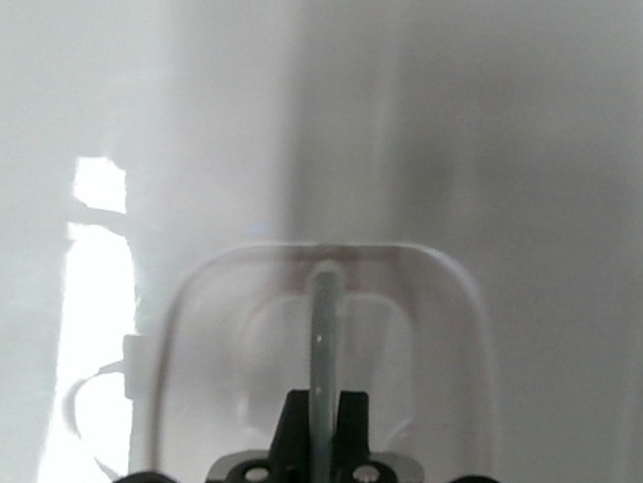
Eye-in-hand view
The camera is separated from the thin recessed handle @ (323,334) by 17.6 cm.
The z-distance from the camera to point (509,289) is 22.5 cm.
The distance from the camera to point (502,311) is 22.5 cm.
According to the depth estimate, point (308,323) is 20.2 cm from the camera.
